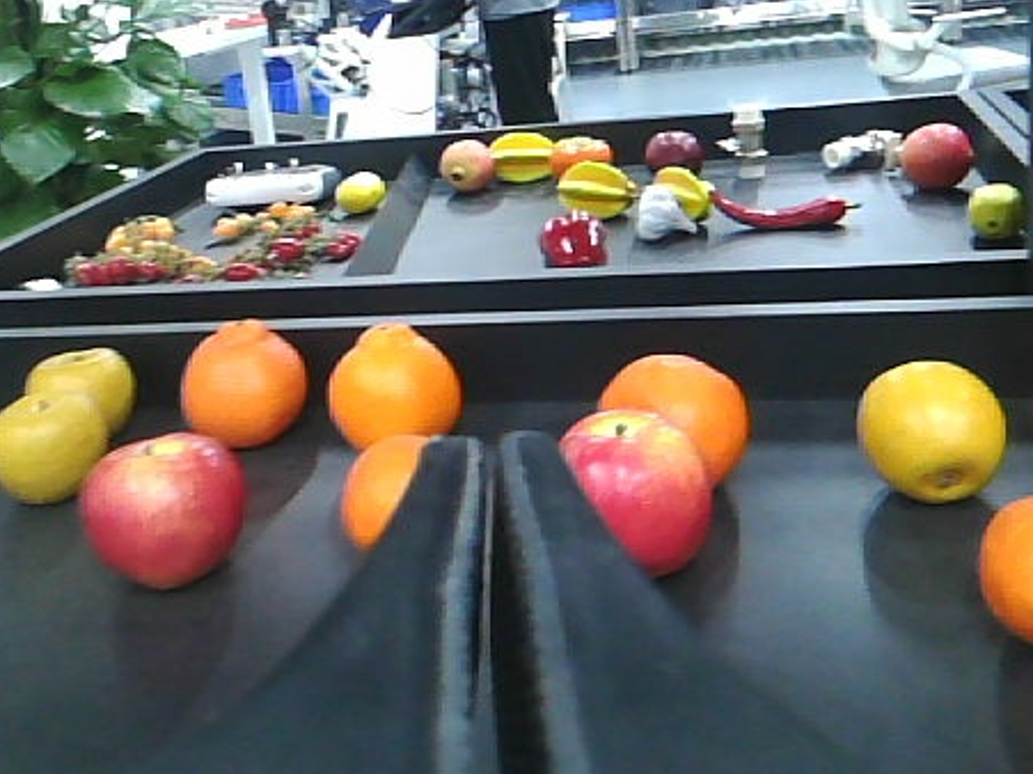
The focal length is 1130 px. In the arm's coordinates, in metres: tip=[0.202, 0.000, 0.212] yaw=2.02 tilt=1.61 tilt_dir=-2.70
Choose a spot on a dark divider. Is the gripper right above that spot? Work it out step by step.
Dark divider: at (619, 720)
Spot straight below the gripper: below the picture
Gap right in the picture ≈ 0.008 m
Gap up in the picture ≈ -0.048 m (as if seen from straight overhead; perspective puts the point's pixel above the landing spot)
Picture right, in the arm's axes = (cos(yaw), sin(yaw)) = (cos(2.02), sin(2.02)) = (-0.434, 0.901)
Picture up, in the arm's axes = (-sin(yaw), cos(yaw)) = (-0.901, -0.434)
Move = gap right × picture right + gap up × picture up = 0.008 × (-0.434, 0.901) + (-0.048) × (-0.901, -0.434) = (0.040, 0.028) m
New position = tip + move = (0.202, 0.000) + (0.040, 0.028) = (0.242, 0.028) m
Length of the move = √(0.040² + 0.028²) = 0.049 m
Lined up (within 0.02 m)? 0.049 ≥ 0.02, so no
